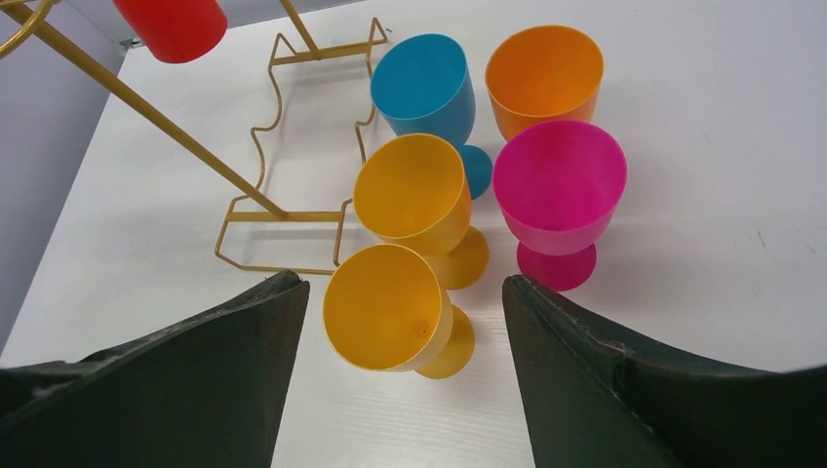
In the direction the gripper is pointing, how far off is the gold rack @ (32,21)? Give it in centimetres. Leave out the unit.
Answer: 14.8
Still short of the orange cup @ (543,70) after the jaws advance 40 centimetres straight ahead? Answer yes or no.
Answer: No.
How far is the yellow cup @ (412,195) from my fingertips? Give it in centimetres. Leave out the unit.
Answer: 21.9
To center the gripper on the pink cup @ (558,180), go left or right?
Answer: right
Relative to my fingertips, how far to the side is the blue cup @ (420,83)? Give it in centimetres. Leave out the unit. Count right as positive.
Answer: 1.1
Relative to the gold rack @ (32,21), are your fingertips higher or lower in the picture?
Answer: Lower.
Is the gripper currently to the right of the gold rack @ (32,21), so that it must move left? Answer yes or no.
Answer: Yes.
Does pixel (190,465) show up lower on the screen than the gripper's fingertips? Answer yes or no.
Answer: Yes.
